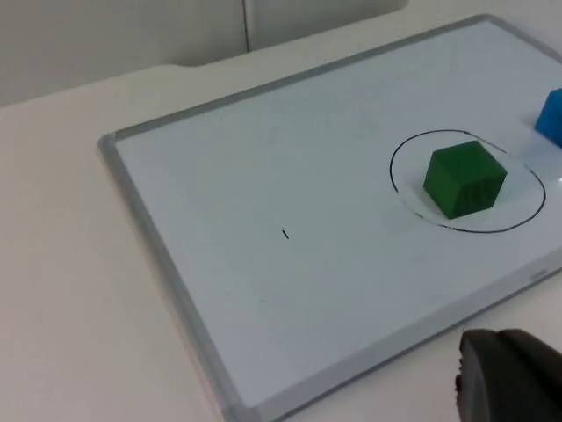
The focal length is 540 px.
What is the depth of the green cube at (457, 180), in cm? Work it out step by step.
Actual size ≈ 7.3 cm
Opposite edges: (426, 189), (502, 168)
Size in pixels = √((502 − 426)² + (189 − 168)²) = 79 px
Distance from the camera = focal length × actual size / size in pixels = 540 × 7.3 / 79 = 49.9 cm
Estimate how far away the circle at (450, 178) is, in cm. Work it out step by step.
Actual size ≈ 15.6 cm
Opposite edges: (395, 150), (532, 219)
Size in pixels = √((532 − 395)² + (219 − 150)²) = 153 px
Distance from the camera = focal length × actual size / size in pixels = 540 × 15.6 / 153 = 55.1 cm
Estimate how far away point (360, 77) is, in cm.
69.5
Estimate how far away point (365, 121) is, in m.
0.632
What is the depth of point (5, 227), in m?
0.533
